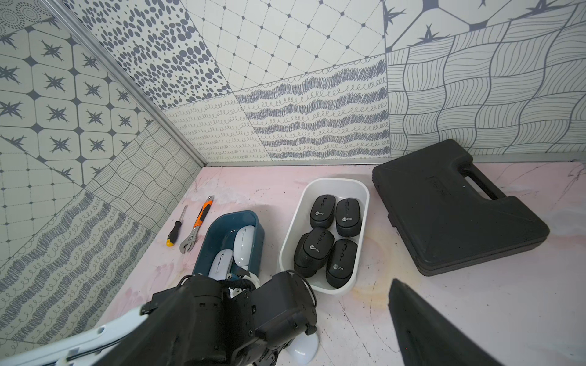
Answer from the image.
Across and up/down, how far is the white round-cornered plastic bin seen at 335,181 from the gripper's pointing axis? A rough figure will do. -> 11 centimetres right, 15 centimetres down
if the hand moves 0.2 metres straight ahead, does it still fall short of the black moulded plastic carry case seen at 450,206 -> yes
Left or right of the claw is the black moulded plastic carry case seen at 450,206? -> right
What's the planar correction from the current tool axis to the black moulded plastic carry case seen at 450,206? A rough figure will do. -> 29 centimetres right, 12 centimetres down
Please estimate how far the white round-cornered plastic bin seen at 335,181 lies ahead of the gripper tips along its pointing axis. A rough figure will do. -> 40 centimetres
